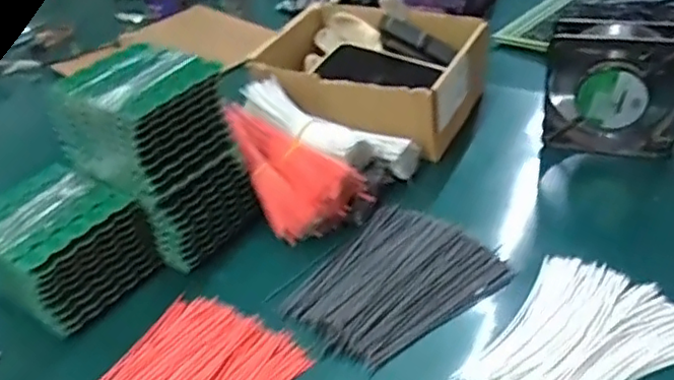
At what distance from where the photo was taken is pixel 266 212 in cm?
59.4

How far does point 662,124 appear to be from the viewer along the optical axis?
0.604 meters

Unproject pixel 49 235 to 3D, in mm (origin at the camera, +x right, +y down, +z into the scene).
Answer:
(-219, 34, 494)

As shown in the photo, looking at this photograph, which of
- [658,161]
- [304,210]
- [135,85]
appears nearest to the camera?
[135,85]

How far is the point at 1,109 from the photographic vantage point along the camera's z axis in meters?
0.978

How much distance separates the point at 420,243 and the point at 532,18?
0.471 meters

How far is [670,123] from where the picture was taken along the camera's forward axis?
1.975 feet

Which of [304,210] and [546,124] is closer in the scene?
[304,210]

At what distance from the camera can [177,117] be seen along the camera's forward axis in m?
0.511

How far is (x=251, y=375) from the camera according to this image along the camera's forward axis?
0.463m

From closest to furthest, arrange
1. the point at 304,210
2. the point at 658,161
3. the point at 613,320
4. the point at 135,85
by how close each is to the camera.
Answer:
the point at 613,320
the point at 135,85
the point at 304,210
the point at 658,161

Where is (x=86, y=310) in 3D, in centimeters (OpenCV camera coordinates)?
(-20.1, 9.7, 52.2)

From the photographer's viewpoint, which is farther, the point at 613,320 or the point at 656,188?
the point at 656,188

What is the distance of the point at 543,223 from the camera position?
0.674m

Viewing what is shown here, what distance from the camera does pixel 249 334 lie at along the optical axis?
48.7cm

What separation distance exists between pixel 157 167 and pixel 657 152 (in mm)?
460

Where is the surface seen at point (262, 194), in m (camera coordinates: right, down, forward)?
(-0.068, 0.004, 0.596)

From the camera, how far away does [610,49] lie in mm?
619

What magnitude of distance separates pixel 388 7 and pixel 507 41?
7.61 inches

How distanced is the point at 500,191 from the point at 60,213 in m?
0.428

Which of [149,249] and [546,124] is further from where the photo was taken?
[546,124]

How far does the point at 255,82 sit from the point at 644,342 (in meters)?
0.434

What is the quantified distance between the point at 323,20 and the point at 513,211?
351mm
